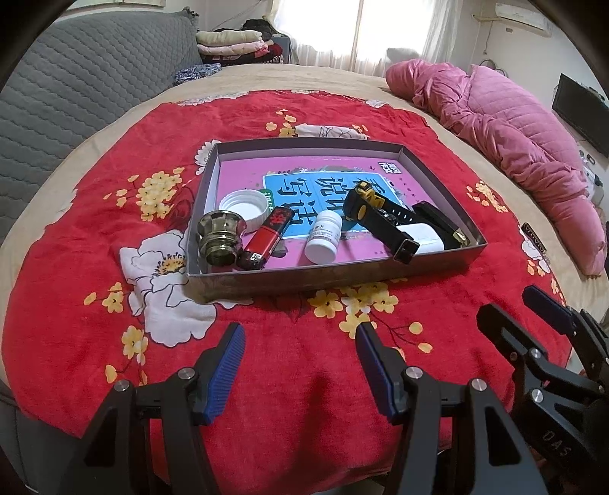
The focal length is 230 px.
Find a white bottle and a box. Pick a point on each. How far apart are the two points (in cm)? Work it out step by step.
White bottle: pixel (324, 238), depth ≈ 19.0 cm
Box: pixel (335, 280), depth ≈ 19.0 cm
Offset in the image plane ≈ 3.6 cm
Depth offset = 19.0 - 19.0 = 0.0 cm
Total distance = √(offset in the image plane² + depth offset²) = √(3.6² + 0.0²) = 3.6 cm
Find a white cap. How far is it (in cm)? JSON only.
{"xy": [246, 206], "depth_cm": 22.8}
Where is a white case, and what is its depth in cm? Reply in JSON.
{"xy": [428, 238], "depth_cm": 20.9}
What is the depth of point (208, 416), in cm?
6.0
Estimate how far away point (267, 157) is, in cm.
31.2
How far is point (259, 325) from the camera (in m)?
0.174
